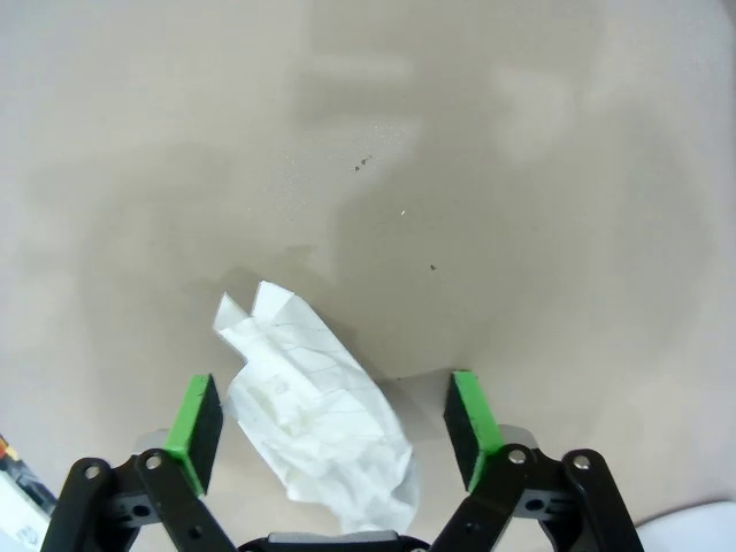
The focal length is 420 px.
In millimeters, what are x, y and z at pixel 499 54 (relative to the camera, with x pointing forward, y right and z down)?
(92, 34, -60)

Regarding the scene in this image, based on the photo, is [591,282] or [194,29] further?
[591,282]

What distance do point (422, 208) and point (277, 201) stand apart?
0.042 meters

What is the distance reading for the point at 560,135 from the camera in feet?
0.327

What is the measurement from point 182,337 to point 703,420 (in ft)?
0.741

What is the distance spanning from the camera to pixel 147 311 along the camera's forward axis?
5.73 inches

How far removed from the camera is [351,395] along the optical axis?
0.118 m

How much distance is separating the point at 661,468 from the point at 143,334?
243 millimetres

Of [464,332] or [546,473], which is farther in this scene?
[464,332]

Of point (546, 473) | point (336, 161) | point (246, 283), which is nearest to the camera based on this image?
point (546, 473)

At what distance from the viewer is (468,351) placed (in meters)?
0.134

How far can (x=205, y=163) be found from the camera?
11.6 centimetres

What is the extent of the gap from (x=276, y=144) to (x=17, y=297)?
0.163m

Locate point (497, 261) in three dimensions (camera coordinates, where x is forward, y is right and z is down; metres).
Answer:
(0.119, 0.038, -0.008)

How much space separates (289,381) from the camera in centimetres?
11.8

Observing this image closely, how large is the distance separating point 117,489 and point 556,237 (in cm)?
13.5

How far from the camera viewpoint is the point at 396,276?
0.125 meters

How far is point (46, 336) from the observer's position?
165mm

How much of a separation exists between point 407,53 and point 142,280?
0.388 ft

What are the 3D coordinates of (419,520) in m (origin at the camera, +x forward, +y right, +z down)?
(0.184, 0.025, 0.115)

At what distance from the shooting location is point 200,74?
104 mm

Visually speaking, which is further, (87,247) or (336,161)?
(87,247)

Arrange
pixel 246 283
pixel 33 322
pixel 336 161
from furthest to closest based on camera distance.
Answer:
pixel 33 322 > pixel 246 283 > pixel 336 161
